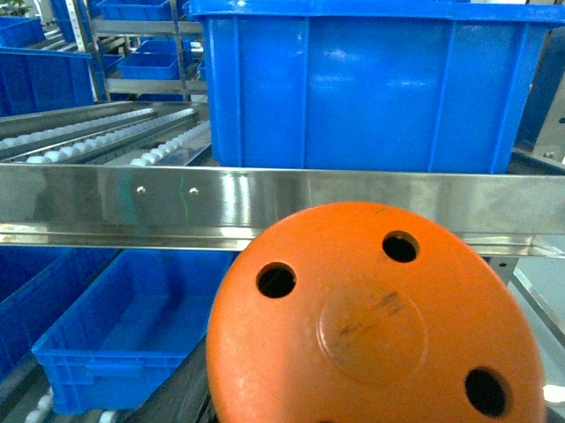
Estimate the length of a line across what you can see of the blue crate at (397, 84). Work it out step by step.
Real span ≈ 32.0 cm
Edge pixels: (207, 80), (528, 88)
Span in pixels = √((528 − 207)² + (88 − 80)²) = 321 px
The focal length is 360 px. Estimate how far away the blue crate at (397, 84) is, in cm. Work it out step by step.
Depth = focal length × real span / span in pixels = 360 × 32.0 / 321 = 35.9 cm
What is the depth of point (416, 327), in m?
0.070
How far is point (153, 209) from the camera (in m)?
0.387
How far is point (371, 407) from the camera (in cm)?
6.4
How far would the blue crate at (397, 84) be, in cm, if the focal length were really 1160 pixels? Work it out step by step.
Depth = focal length × real span / span in pixels = 1160 × 32.0 / 321 = 115.6 cm
